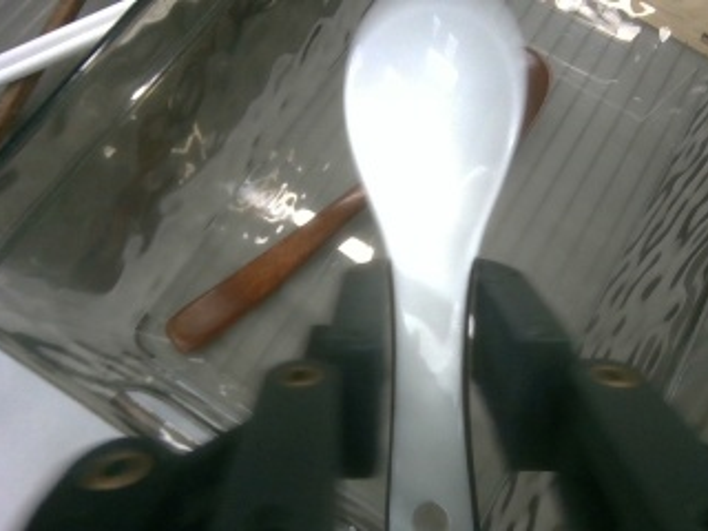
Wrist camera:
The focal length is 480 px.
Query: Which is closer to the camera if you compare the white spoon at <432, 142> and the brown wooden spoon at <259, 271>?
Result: the white spoon
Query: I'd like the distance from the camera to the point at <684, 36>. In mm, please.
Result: 213 mm
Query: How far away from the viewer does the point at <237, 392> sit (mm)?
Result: 185 mm
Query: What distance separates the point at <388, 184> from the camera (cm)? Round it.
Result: 8 cm
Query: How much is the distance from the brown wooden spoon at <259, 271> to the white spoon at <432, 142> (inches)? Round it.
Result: 5 in
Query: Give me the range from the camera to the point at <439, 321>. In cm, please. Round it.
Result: 8 cm
